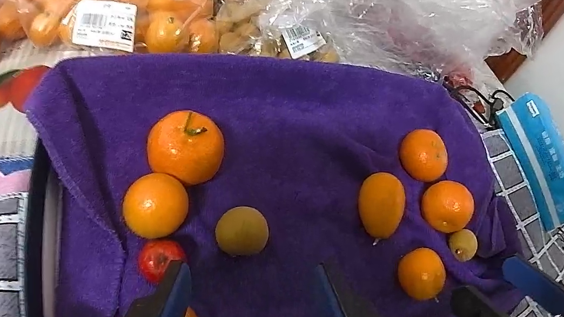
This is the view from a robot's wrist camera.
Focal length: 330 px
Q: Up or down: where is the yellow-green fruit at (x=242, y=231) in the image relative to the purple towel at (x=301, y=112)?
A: Down
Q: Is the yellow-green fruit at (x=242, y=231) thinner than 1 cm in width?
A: No
